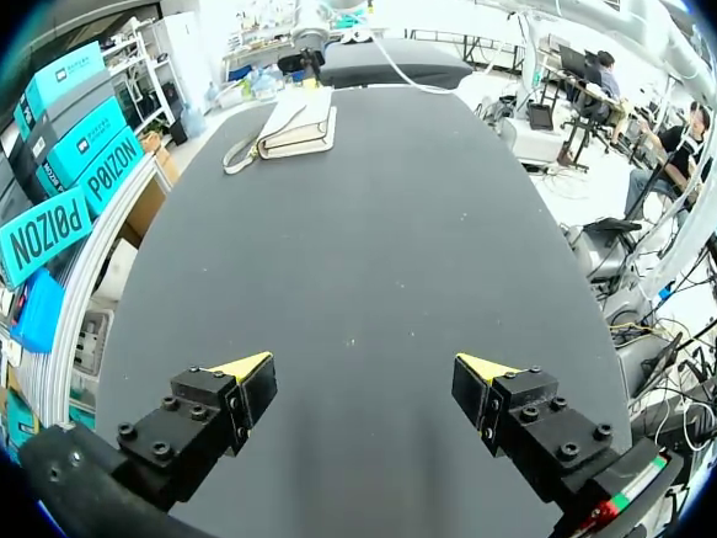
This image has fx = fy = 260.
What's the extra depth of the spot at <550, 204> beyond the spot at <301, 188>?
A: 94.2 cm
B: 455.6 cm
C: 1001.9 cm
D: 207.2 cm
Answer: A
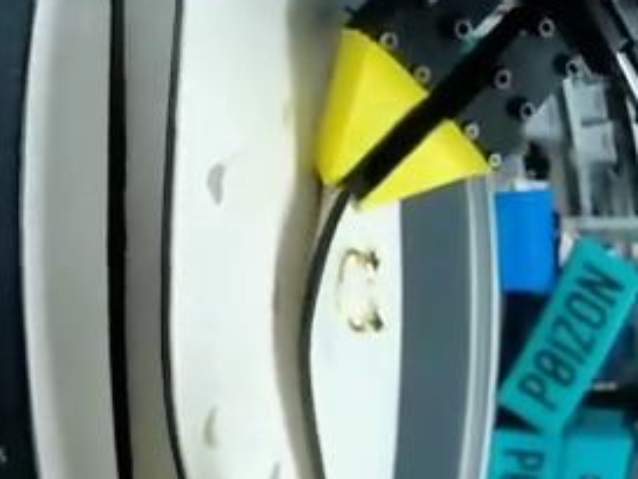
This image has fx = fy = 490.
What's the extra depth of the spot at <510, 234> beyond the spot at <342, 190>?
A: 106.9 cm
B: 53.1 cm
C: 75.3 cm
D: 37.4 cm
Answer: C
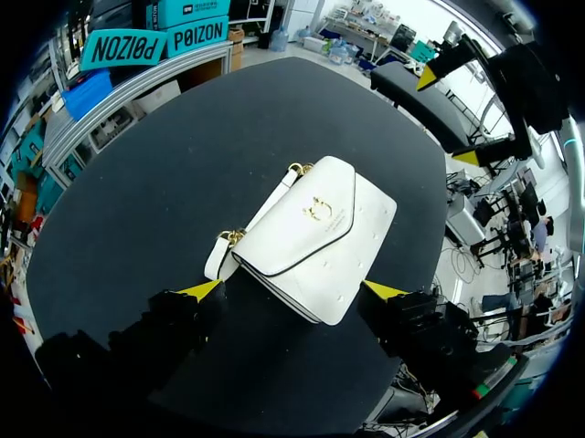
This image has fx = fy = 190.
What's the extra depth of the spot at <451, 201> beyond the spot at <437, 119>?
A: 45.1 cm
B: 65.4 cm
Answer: B
